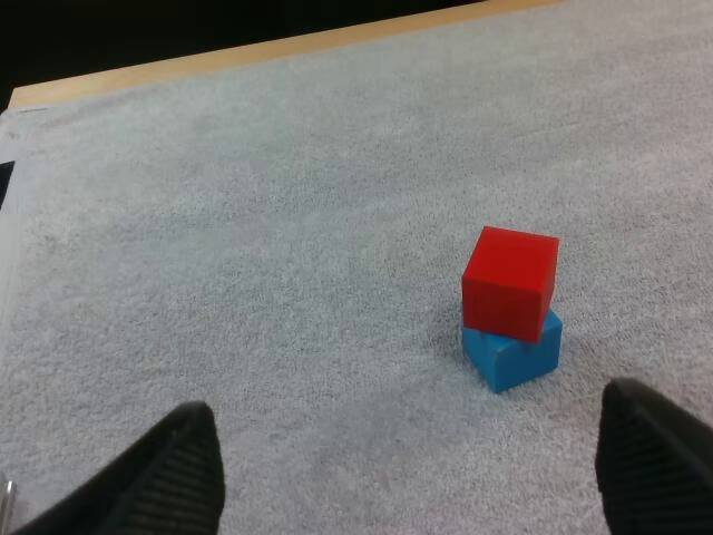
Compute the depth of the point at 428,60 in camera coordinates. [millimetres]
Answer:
573 millimetres
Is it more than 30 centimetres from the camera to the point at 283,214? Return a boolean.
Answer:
true
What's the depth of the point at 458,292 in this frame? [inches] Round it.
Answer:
15 inches
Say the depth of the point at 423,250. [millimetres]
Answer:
411 millimetres
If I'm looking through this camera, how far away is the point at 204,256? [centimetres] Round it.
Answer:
43 centimetres
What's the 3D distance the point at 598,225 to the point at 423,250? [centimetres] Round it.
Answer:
11 centimetres
